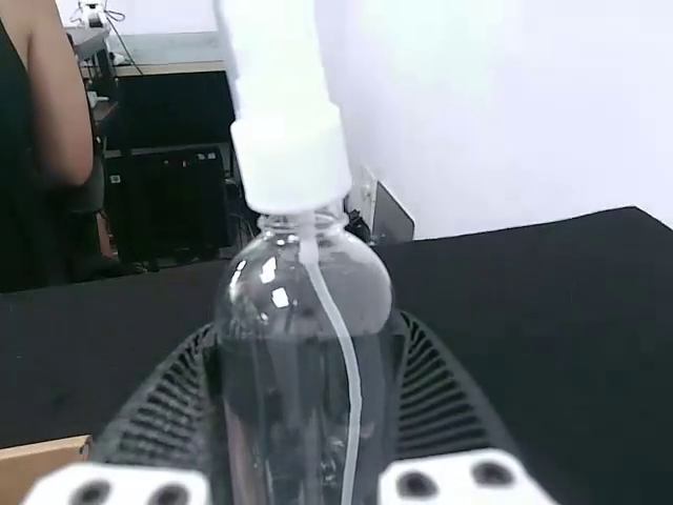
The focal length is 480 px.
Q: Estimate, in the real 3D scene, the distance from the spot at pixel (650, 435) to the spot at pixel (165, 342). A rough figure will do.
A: I get 30 cm.
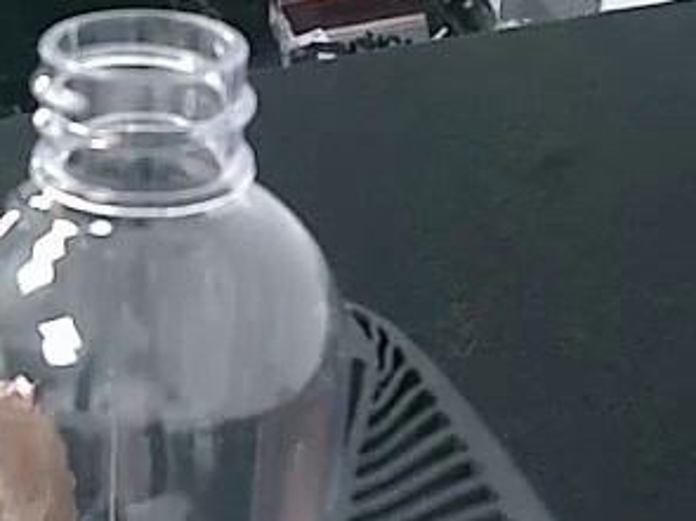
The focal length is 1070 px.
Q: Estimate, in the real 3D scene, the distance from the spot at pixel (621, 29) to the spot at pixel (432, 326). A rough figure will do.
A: I get 17 cm.
